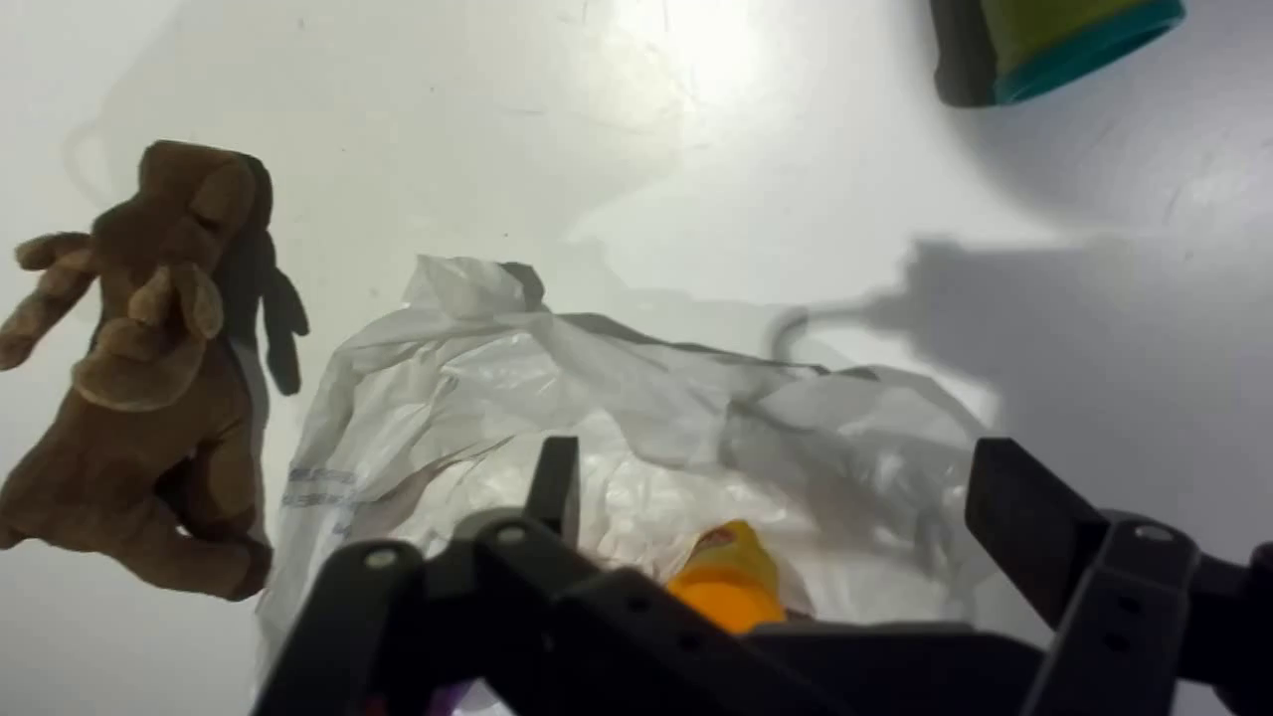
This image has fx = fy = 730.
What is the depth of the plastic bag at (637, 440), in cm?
28.2
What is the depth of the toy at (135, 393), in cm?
32.8
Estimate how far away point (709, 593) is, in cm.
27.6
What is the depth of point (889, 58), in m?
0.259
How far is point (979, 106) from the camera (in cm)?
25.5
